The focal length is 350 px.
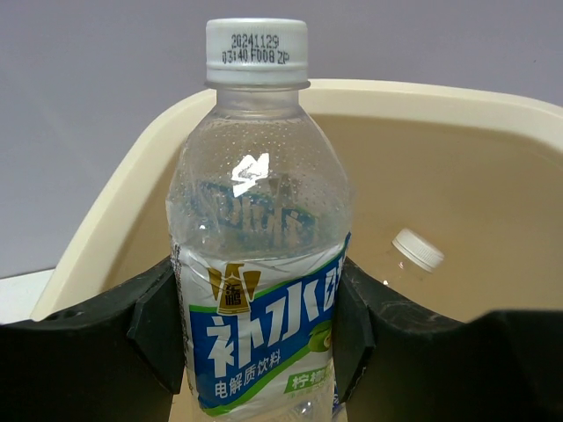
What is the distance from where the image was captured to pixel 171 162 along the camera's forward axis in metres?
0.156

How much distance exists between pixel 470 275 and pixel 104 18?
0.287 meters

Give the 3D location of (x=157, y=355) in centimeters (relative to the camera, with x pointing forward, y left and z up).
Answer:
(8.0, 2.8, -3.3)

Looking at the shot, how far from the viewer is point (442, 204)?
18.4cm

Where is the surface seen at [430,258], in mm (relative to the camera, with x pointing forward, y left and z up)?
(218, -99, -28)

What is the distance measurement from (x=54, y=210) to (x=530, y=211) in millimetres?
404

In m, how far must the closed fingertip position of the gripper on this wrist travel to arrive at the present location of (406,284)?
0.141

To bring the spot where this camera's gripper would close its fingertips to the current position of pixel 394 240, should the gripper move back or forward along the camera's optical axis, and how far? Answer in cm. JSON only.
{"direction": "forward", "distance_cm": 7.2}

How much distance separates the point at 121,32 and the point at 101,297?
0.216m

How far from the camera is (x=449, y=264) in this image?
0.217 metres

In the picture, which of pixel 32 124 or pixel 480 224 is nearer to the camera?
pixel 480 224

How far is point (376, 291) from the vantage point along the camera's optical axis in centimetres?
9.3

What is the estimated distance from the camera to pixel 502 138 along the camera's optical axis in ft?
0.468

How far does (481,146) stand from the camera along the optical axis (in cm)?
14.8

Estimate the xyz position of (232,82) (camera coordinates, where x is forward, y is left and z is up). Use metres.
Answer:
(0.095, 0.012, 0.036)

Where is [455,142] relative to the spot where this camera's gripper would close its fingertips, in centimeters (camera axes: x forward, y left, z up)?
(0.2, -8.5, 4.8)

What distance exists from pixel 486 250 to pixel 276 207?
0.158 meters

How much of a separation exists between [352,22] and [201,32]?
0.110 m

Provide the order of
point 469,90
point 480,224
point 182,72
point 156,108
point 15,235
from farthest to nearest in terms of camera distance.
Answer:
1. point 15,235
2. point 156,108
3. point 182,72
4. point 480,224
5. point 469,90

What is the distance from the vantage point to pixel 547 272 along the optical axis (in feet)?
0.541

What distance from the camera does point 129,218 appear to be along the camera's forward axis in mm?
140

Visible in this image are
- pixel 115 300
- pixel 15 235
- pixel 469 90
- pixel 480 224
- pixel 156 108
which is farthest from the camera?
pixel 15 235

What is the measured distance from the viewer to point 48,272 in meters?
0.437

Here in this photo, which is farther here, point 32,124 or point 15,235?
point 15,235

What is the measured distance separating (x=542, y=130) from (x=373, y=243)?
115 mm

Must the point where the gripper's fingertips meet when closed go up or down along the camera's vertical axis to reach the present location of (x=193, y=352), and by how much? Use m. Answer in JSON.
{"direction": "down", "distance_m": 0.024}

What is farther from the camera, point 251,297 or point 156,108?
point 156,108
